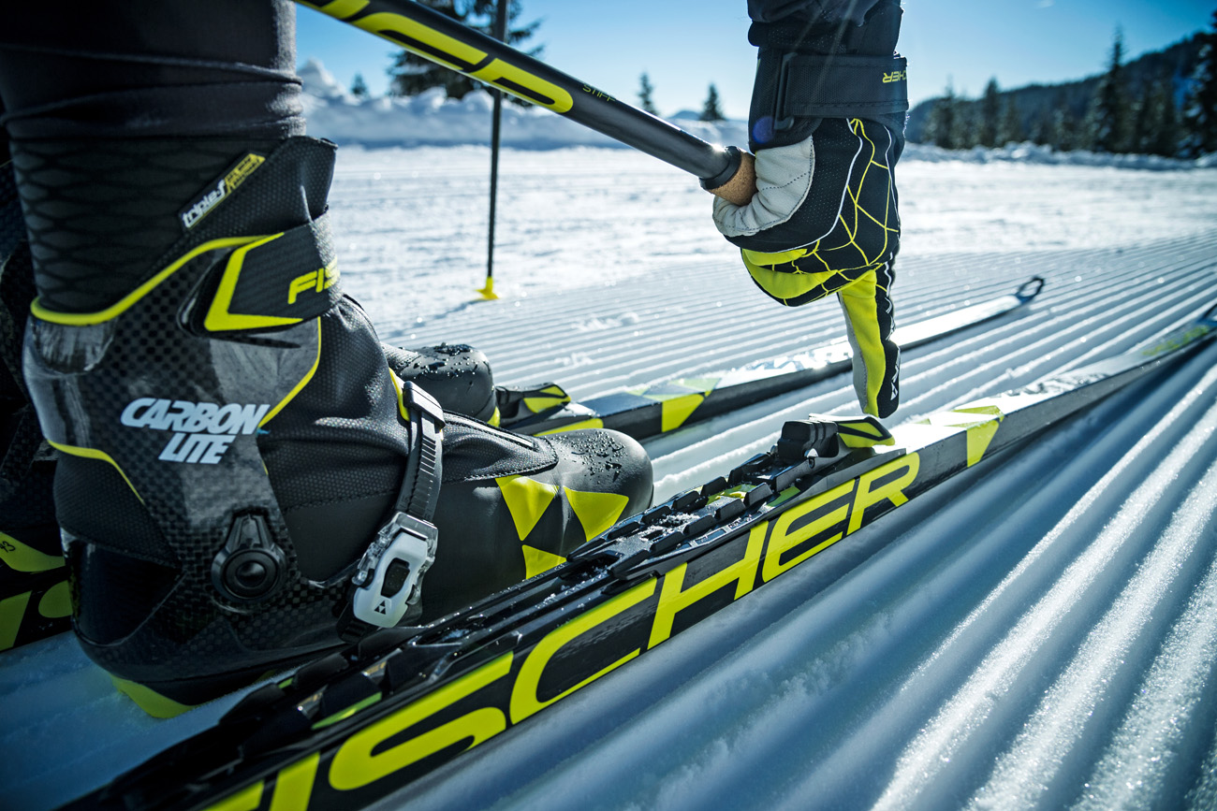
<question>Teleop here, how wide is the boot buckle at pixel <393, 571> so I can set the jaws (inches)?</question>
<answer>1.3</answer>
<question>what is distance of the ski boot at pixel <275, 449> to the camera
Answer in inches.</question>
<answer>13.8</answer>
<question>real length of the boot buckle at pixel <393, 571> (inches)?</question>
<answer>2.3</answer>
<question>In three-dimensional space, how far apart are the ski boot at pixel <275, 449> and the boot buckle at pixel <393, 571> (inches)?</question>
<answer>3.2</answer>
